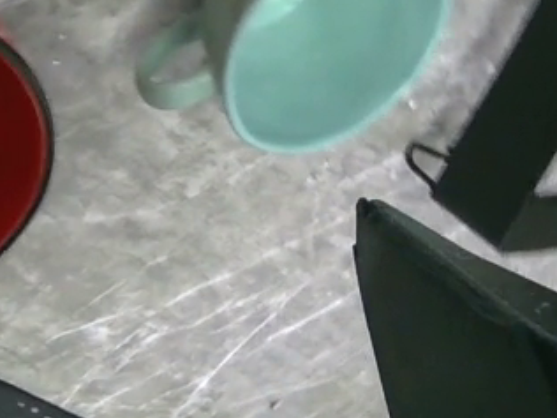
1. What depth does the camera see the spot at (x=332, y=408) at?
56.7 cm
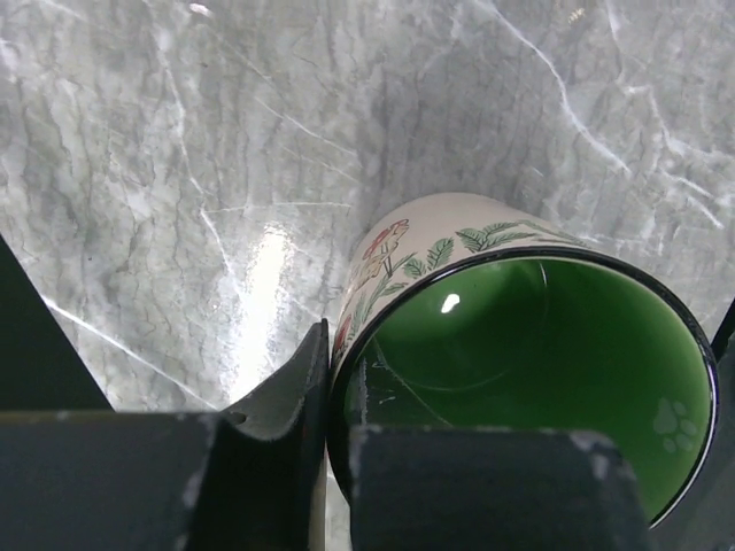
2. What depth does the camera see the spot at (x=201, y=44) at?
18.7 cm
